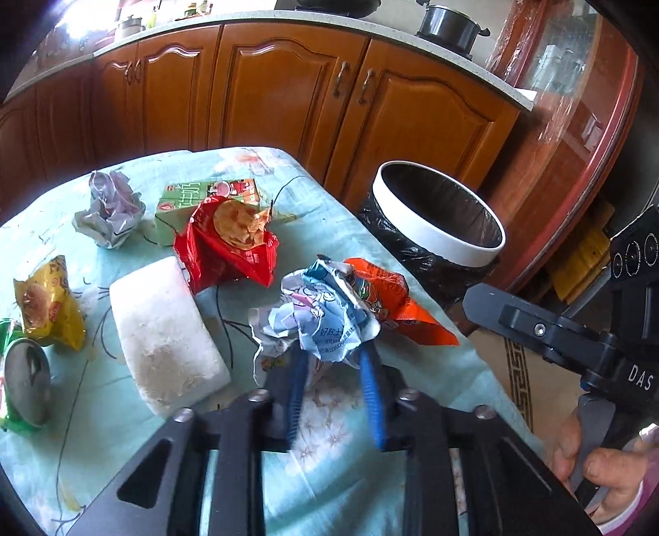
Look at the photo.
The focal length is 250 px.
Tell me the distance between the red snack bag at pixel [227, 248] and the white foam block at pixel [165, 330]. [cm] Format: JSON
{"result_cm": 6.0}
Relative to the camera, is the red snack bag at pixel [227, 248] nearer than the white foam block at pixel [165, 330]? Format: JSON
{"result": false}
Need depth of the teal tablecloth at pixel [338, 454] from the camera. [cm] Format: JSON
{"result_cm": 11.7}
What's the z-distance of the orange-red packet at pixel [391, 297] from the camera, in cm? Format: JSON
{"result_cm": 14.7}
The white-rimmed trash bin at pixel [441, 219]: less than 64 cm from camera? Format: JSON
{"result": true}
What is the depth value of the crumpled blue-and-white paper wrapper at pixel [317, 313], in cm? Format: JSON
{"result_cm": 11.4}
